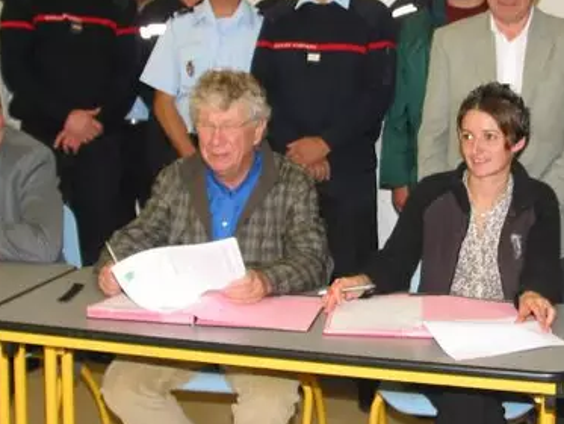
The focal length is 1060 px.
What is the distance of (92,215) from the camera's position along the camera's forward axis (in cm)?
457

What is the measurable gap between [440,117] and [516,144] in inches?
26.1

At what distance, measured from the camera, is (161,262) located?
2681 mm

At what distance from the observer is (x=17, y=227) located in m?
3.31

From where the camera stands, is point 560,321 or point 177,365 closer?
point 560,321

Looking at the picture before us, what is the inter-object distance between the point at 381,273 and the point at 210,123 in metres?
0.65

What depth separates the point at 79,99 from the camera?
4.47 m

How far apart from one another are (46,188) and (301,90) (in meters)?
1.11

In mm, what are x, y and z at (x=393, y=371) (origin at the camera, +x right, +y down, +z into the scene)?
(253, 360, 2406)

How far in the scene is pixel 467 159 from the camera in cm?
296

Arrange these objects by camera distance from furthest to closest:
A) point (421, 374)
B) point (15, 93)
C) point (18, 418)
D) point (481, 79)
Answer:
point (15, 93) > point (481, 79) > point (18, 418) > point (421, 374)

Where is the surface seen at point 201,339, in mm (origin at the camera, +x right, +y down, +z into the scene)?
(-186, 298, 2534)

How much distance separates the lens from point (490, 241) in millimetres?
3032

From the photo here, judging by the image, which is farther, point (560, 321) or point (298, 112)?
point (298, 112)

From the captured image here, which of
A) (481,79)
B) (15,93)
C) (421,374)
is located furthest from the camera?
(15,93)

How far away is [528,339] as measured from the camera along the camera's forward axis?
2.50 meters

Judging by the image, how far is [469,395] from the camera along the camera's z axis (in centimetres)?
275

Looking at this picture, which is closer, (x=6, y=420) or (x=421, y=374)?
(x=421, y=374)

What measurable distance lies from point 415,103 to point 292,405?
133 centimetres

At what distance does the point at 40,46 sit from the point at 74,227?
1232 mm

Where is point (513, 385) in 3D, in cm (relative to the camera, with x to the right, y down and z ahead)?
(51, 38, 234)

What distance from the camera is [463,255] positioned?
120 inches

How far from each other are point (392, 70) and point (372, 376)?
74.8 inches
